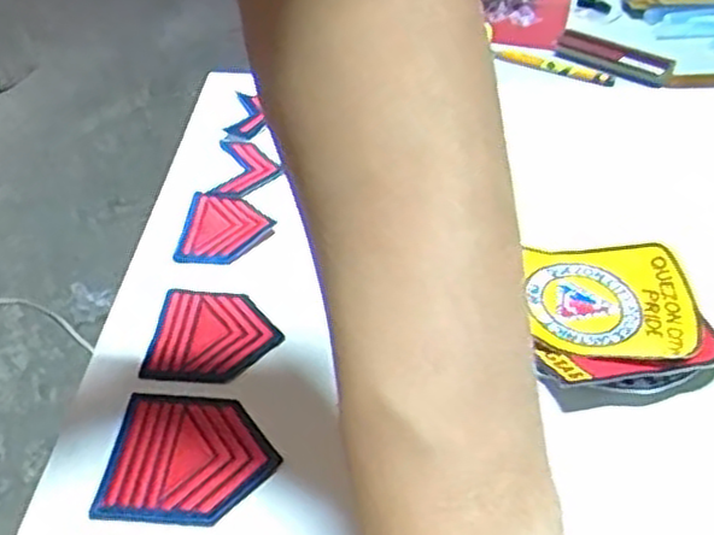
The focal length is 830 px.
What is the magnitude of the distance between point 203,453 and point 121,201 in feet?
4.738

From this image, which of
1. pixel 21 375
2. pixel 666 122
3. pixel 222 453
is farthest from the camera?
pixel 21 375

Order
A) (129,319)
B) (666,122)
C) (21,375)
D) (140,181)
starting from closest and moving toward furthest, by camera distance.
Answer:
1. (129,319)
2. (666,122)
3. (21,375)
4. (140,181)

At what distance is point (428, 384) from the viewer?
223 millimetres

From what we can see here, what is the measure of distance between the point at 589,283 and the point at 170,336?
209mm

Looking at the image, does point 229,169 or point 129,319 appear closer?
point 129,319

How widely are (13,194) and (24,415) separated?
68.9cm

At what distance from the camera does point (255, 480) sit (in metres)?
0.326

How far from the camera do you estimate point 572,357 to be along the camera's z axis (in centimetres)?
38.4

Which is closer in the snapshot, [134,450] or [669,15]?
[134,450]

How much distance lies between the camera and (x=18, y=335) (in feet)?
4.620

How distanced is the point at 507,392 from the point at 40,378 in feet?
4.082

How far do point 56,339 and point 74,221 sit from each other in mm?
367

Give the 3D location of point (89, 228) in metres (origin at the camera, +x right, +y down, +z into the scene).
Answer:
(-0.543, -0.080, 1.660)

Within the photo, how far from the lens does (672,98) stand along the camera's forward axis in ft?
2.149

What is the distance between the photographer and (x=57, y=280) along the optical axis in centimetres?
152.0

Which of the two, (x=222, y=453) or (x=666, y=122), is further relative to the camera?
(x=666, y=122)

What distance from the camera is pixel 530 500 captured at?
21.9 centimetres

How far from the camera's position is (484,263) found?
0.758 feet

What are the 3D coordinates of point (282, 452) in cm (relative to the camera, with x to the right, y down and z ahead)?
(-3.1, 7.6, 34.0)

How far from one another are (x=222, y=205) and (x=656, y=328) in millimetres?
244

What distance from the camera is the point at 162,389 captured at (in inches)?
14.37

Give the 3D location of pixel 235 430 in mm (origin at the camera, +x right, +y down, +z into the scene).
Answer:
(-51, 69, 348)
